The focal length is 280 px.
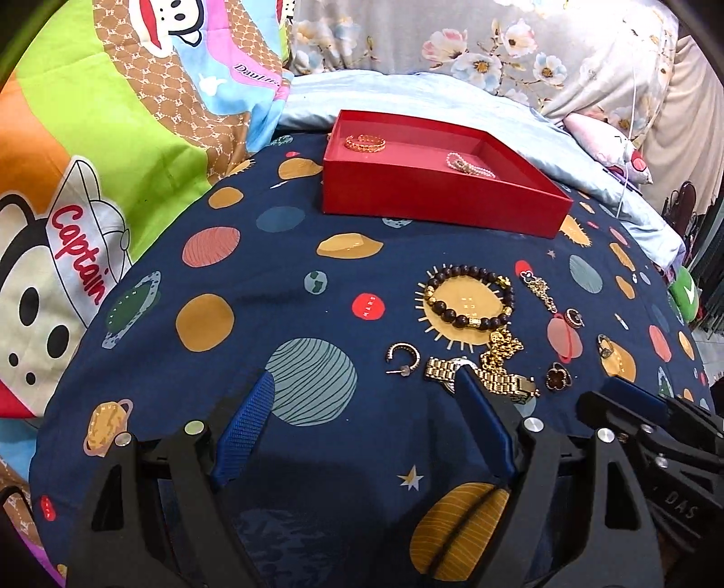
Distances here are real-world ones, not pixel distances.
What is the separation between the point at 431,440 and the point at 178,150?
0.315m

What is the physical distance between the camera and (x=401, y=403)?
0.413 ft

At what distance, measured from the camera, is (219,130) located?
11.31 inches

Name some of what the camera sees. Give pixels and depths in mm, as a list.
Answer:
- red tray (435, 198): 214 mm
- planet-print sheet (281, 280): 167 mm

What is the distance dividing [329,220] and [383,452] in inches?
6.91

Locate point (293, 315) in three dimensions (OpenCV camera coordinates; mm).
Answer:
(-39, 12, 153)

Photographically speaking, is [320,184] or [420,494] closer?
[420,494]

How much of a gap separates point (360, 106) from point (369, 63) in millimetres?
764

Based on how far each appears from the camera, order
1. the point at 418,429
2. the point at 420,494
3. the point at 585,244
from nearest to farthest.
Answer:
the point at 420,494 < the point at 418,429 < the point at 585,244

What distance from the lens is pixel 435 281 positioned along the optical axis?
17.8cm

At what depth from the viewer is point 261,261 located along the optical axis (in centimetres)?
18.2

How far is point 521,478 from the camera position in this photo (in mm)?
50

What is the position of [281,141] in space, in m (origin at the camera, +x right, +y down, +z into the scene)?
(-0.126, -0.239, 0.376)

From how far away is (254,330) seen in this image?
0.144 m

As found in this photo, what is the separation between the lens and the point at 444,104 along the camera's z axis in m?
0.599

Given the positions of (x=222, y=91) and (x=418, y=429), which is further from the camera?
(x=222, y=91)

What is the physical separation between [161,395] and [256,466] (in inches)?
2.49

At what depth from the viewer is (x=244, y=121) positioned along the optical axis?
310 millimetres
